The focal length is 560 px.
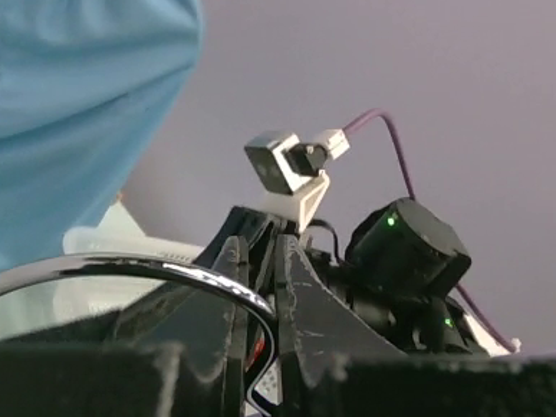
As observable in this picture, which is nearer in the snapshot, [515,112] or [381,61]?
[515,112]

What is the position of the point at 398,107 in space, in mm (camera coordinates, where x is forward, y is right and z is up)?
(837, 181, 152)

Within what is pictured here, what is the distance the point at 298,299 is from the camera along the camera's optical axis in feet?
0.325

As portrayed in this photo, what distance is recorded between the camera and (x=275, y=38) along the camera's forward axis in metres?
0.899

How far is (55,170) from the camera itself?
2.052 feet

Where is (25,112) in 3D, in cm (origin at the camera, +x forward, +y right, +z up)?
(57.7, -26.5, 10.0)

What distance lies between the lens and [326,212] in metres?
0.908

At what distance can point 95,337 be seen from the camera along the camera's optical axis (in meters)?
0.340

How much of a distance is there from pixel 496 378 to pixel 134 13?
55.6cm

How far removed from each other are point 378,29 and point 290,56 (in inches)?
5.74

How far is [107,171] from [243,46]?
385mm

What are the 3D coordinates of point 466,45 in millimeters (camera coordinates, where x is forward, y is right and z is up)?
(786, 267, 232)

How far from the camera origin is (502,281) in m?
0.811

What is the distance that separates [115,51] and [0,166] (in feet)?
0.626

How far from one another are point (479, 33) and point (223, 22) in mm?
410

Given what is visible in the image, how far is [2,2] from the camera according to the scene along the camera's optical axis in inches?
20.64

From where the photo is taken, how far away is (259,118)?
3.045 ft

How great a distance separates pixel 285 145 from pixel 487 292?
1.811ft

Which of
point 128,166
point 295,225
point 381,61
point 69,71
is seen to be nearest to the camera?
point 295,225

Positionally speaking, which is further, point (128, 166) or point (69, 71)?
point (128, 166)

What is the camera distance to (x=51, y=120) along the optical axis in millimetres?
587

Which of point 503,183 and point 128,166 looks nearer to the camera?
point 128,166

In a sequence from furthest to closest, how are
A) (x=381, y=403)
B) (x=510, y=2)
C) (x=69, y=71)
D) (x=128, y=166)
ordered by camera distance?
(x=510, y=2) > (x=128, y=166) > (x=69, y=71) > (x=381, y=403)
